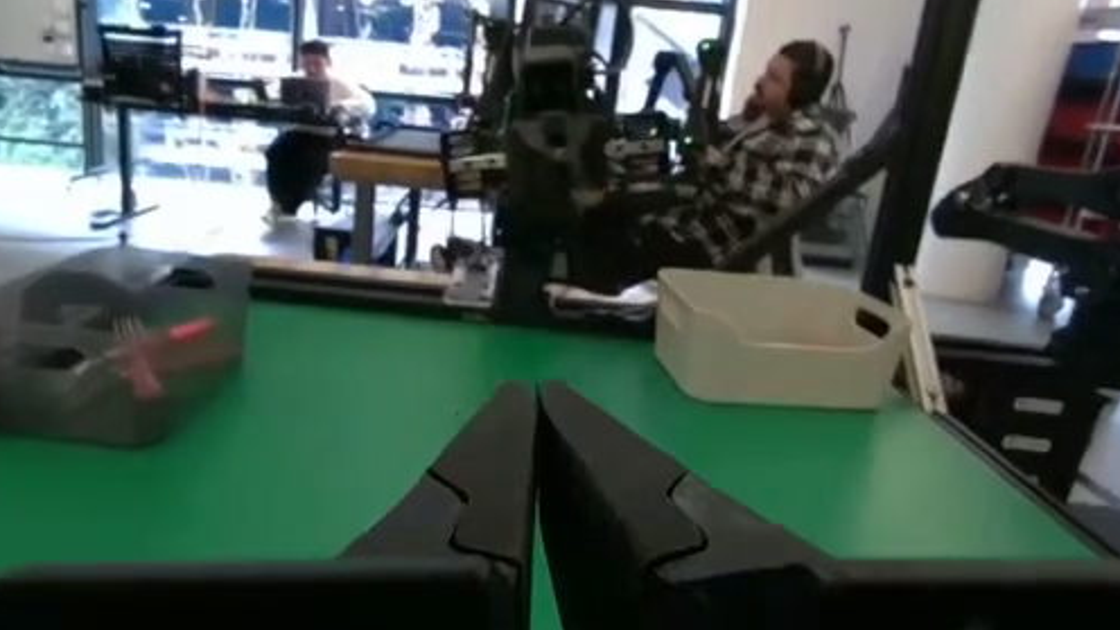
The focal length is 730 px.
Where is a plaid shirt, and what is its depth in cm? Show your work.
Location: (766, 168)
Edges: (669, 232), (821, 118)
Size in the image = √((821 − 669)² + (232 − 118)²) = 190 px
Real size ≈ 62.5 cm
Distance from the camera = focal length × real size ÷ size in the image = 730 × 62.5 ÷ 190 = 240.1 cm
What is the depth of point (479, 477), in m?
0.074
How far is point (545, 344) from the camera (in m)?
0.721
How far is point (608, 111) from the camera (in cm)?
60.1
